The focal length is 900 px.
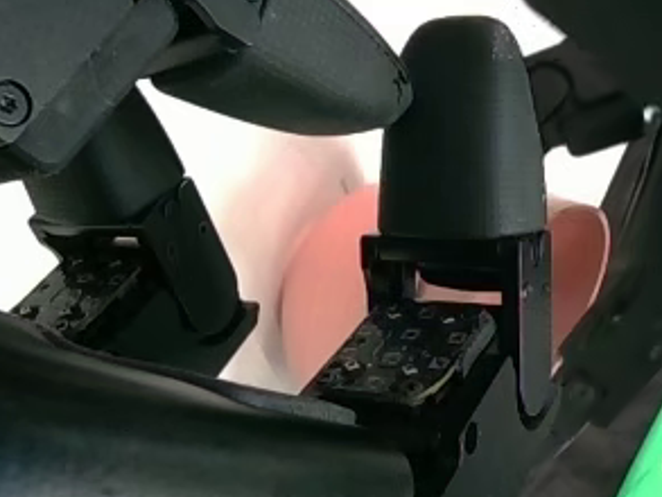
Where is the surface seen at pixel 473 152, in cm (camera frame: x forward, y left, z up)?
(12.9, -2.1, 1.4)

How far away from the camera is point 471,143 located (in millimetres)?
130

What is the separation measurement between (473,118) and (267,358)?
0.260m

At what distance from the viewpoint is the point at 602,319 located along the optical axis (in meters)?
0.290

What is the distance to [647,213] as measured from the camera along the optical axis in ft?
0.875

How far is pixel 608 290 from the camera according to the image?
0.286 metres

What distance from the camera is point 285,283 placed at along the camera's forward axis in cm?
37.4

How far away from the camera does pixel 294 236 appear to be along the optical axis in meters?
0.372

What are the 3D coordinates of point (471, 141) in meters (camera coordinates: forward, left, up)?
(0.130, -0.021, 0.016)

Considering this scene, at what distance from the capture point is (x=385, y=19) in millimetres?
390

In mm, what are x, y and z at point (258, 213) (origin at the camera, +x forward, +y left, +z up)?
(346, 27, 13)

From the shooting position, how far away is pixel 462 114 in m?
0.130

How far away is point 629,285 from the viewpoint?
279 millimetres
